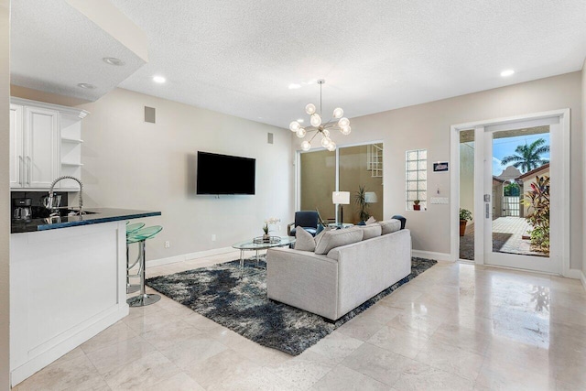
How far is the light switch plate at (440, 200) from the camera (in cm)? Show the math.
Opposite edges: (430, 200), (449, 200)
Physical size ~ 33.2 cm
Apparent size = 449 - 430 = 19 px
Focal length ~ 290 px
Depth = focal length * physical size / apparent size = 290 * 33.2 / 19 = 506.7 cm
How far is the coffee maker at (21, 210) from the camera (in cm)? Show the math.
Opposite edges: (22, 197), (22, 220)
Physical size ~ 27.3 cm
Apparent size = 220 - 197 = 23 px
Depth = focal length * physical size / apparent size = 290 * 27.3 / 23 = 344.2 cm
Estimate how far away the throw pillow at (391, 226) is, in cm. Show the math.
Opposite edges: (381, 228), (401, 223)
Physical size ~ 27.6 cm
Apparent size = sqrt((401 - 381)**2 + (228 - 223)**2) = 21 px
Depth = focal length * physical size / apparent size = 290 * 27.6 / 21 = 381.1 cm
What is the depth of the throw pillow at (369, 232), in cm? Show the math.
Opposite edges: (362, 233), (381, 228)
Physical size ~ 23.3 cm
Apparent size = sqrt((381 - 362)**2 + (233 - 228)**2) = 20 px
Depth = focal length * physical size / apparent size = 290 * 23.3 / 20 = 337.9 cm
